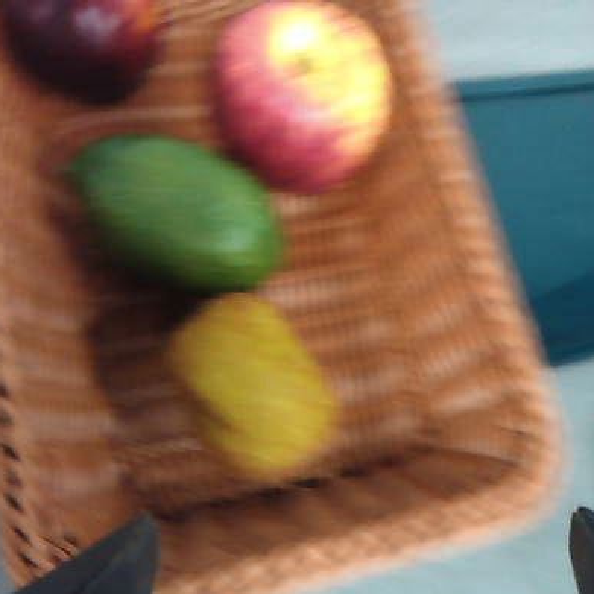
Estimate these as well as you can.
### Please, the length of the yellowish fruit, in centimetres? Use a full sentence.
The physical length of the yellowish fruit comes to roughly 7.0 cm.

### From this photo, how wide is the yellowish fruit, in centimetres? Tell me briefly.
The width of the yellowish fruit is 4.7 cm.

